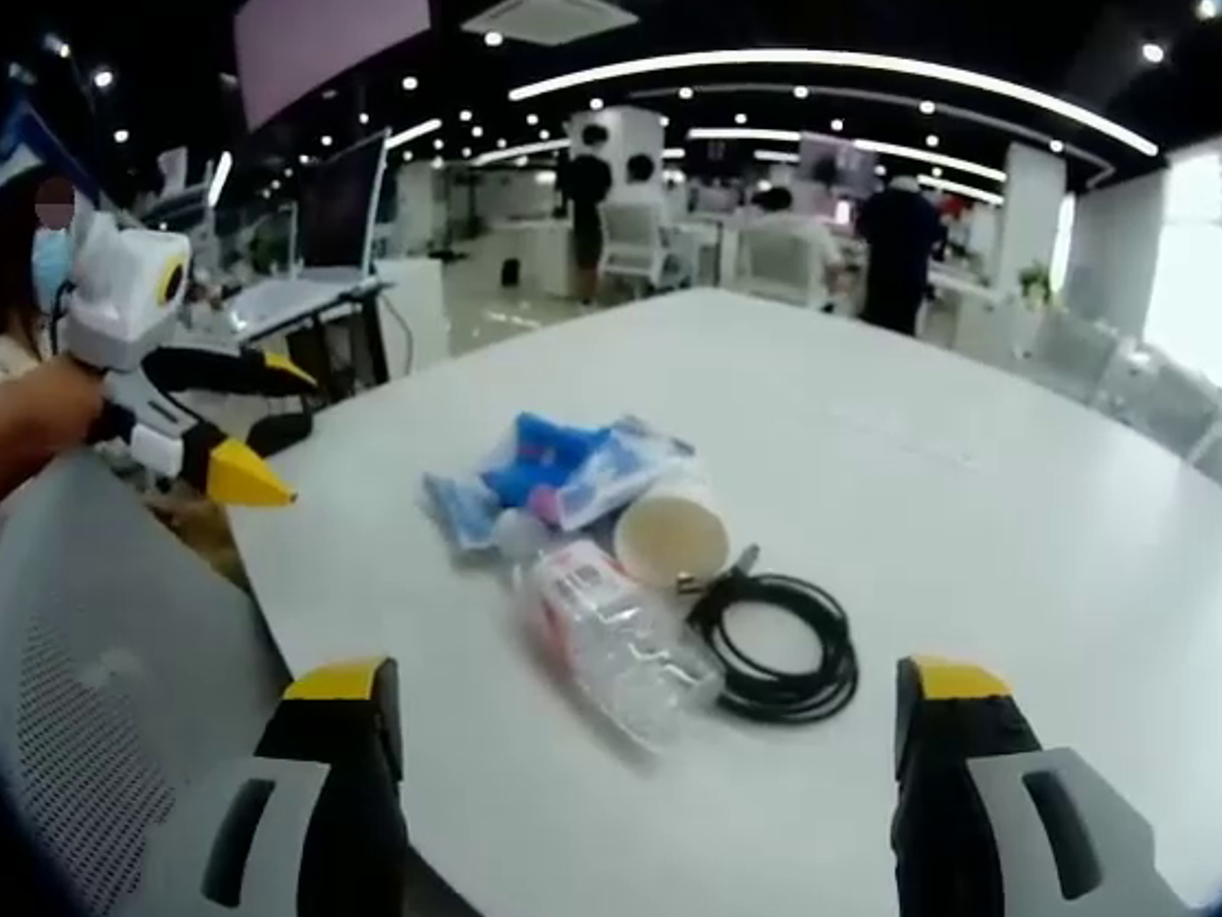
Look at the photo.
How wide is the paper cup at (668, 536), for grasping purposes in inches? Digits only. -> 2.7
